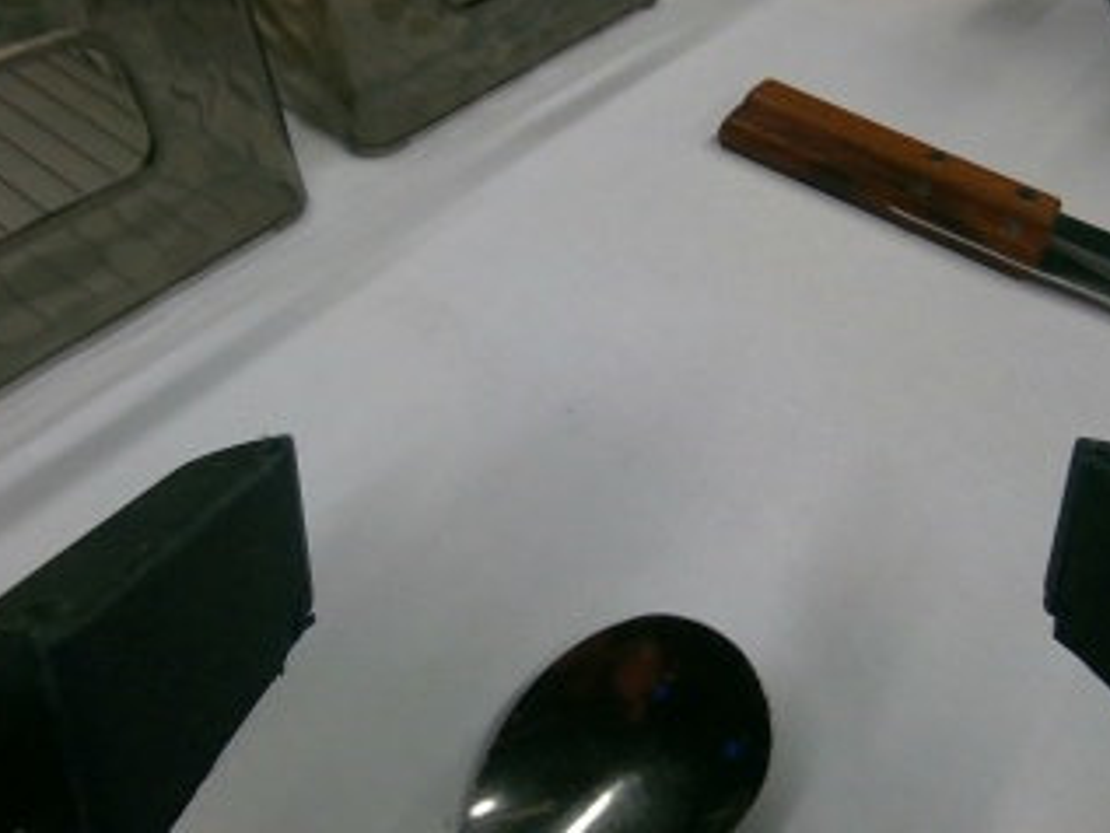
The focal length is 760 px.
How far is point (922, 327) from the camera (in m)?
0.194
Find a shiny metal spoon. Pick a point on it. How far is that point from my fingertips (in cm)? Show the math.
Where the fingertips would meet: at (674, 463), depth ~ 11.4 cm
Shiny metal spoon: at (621, 729), depth ~ 11.7 cm
Ahead = object depth - fingertip depth = 11.7 - 11.4 = 0.3 cm
Right of the fingertips ~ -0.8 cm
Down from the fingertips ~ 4.2 cm
Straight-line distance = sqrt(ahead**2 + right**2 + down**2) = sqrt(0.3**2 + (-0.8)**2 + 4.2**2) = 4.3 cm
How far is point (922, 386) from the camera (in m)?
0.182
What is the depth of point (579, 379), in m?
0.177
